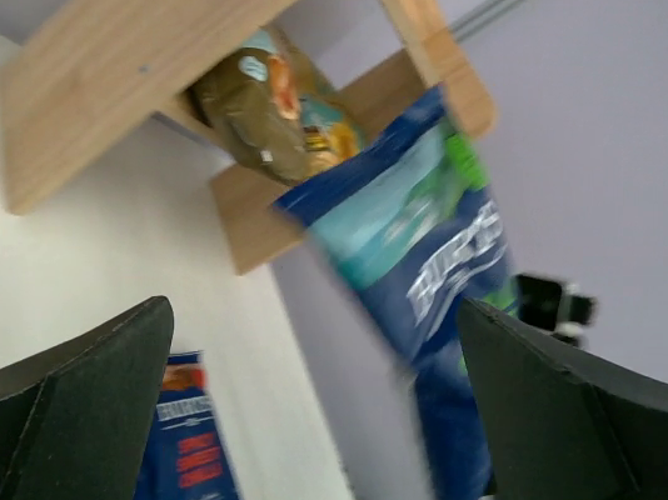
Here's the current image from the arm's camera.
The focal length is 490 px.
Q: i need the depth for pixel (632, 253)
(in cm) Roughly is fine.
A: 75
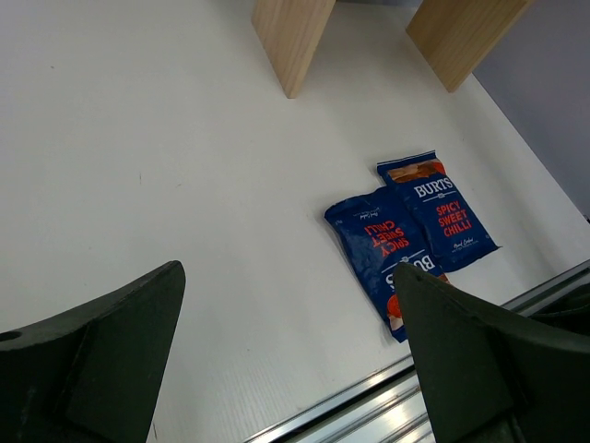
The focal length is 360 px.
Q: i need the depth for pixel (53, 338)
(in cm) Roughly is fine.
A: 7
